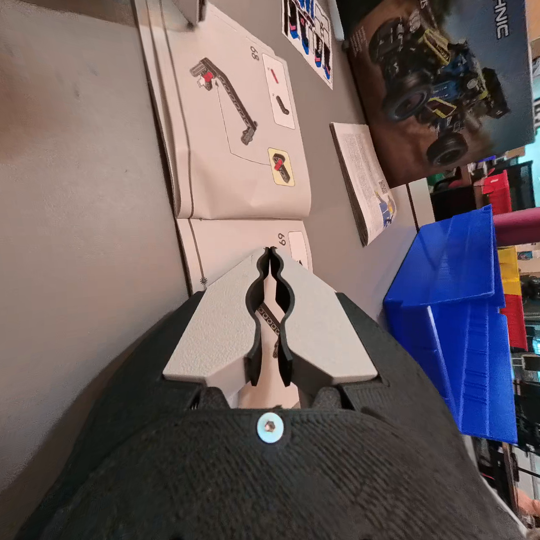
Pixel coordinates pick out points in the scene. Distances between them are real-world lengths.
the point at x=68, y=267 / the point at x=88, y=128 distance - 58 mm
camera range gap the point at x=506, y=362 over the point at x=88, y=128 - 253 mm
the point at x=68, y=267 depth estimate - 86 mm
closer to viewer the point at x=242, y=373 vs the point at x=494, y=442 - The point at x=242, y=373
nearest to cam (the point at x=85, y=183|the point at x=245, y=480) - The point at x=245, y=480
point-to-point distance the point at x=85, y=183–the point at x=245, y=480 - 113 mm
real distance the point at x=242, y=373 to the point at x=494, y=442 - 3448 mm
